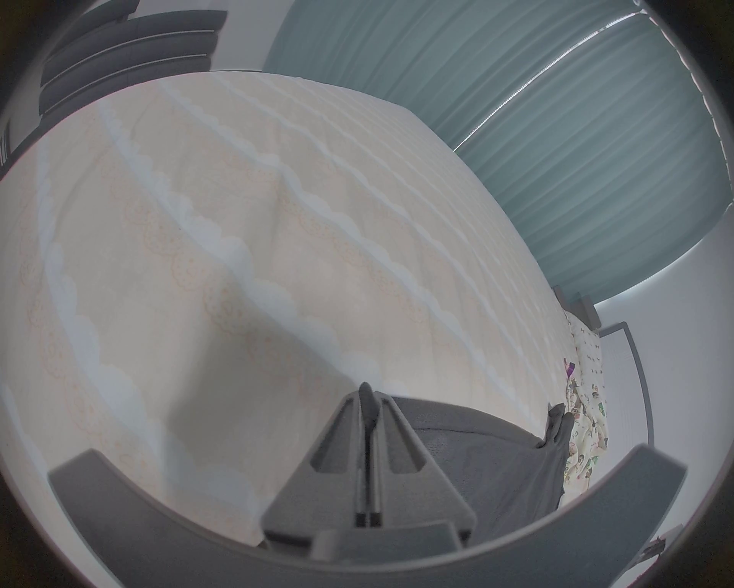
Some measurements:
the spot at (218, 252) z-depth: 8.5 cm
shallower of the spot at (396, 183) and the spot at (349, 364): the spot at (349, 364)
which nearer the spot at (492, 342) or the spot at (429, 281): the spot at (429, 281)
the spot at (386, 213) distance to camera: 17.9 cm
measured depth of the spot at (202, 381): 6.1 cm
